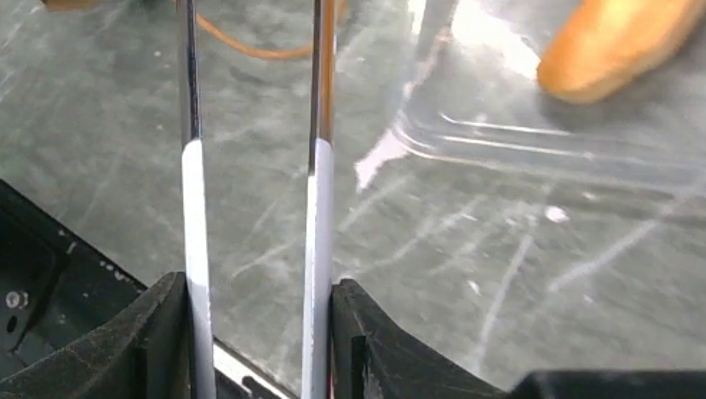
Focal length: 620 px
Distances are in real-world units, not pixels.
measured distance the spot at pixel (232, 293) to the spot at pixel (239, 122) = 4 in.
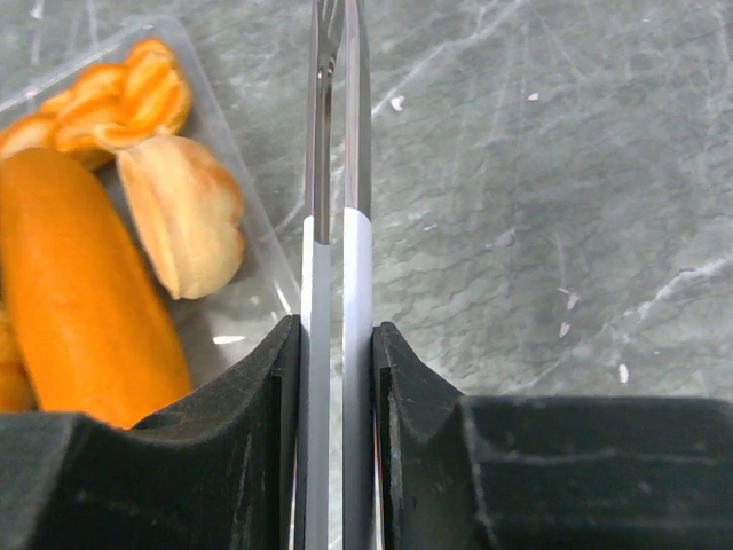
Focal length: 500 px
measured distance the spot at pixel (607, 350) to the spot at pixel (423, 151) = 6 in.
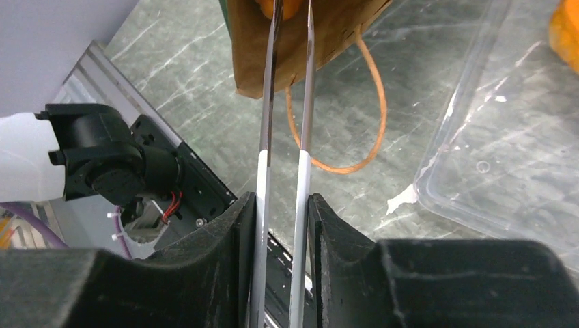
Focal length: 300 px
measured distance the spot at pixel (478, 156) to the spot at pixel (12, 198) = 16 in.
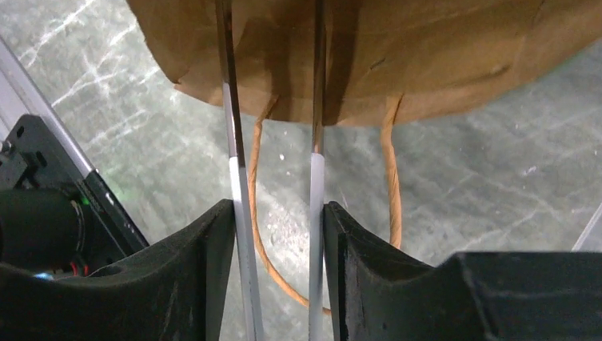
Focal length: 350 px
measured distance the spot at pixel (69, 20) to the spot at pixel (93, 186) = 6 in.
